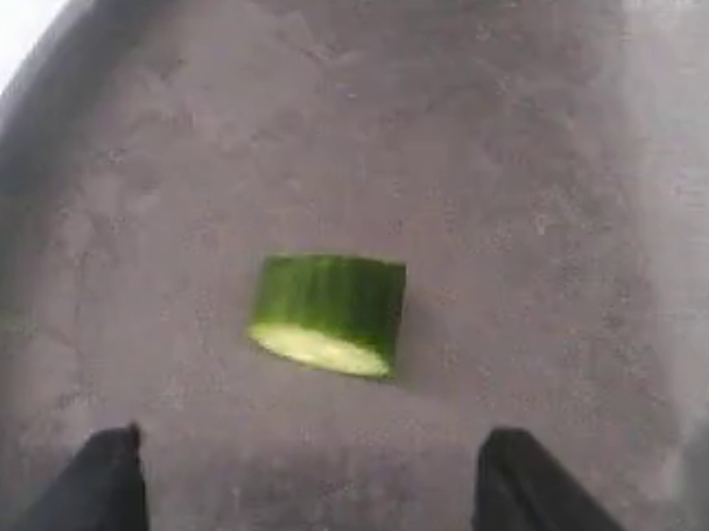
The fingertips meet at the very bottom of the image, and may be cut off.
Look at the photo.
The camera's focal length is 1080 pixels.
Question: how far ahead of the gripper tips is the cut slice seen at (328, 312) along its axis
(in cm)
Answer: 3.4

Question: aligned with the cut slice seen at (328, 312) within 1.9 cm? Reply YES or NO.
Answer: YES

